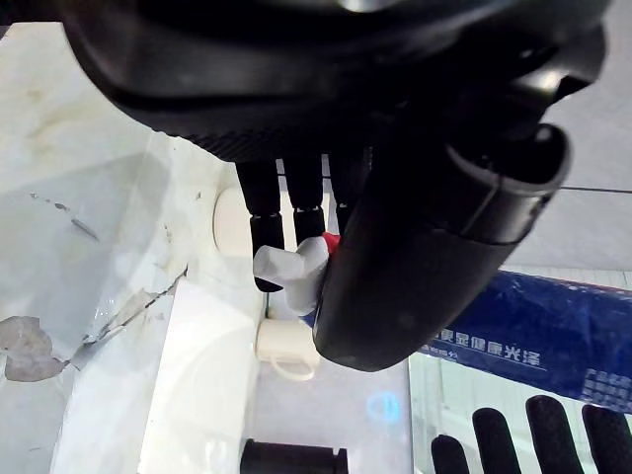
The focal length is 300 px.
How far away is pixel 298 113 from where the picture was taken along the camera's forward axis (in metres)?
0.056

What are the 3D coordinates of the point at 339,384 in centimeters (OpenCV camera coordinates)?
(1.6, 27.4, 59.5)

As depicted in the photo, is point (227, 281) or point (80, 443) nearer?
point (80, 443)

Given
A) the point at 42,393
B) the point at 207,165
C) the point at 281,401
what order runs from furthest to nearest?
the point at 281,401 > the point at 207,165 > the point at 42,393

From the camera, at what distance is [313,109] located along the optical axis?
0.054 meters

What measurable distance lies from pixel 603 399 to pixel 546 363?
0.018 metres

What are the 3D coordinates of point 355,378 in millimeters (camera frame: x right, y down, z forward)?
(48, 265, 602)

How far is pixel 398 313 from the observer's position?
0.061 m

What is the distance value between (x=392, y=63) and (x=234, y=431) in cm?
50.9

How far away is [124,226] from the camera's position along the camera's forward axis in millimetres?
168

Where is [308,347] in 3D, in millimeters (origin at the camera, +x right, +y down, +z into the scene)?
(-42, 182, 543)

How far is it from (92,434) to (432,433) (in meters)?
0.596

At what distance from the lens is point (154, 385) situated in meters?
0.217

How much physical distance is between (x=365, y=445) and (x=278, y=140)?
64.3cm

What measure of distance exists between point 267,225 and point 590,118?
823 mm

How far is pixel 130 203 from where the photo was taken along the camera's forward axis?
17.1 centimetres

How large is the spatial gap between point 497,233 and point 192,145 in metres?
0.246

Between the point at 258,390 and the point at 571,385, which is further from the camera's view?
the point at 258,390

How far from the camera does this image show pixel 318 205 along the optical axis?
5.95 inches

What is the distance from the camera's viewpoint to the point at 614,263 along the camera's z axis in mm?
726

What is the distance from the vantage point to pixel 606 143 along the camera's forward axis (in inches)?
25.74

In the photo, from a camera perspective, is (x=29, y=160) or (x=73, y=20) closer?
(x=73, y=20)

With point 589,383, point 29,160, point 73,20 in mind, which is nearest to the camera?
point 73,20
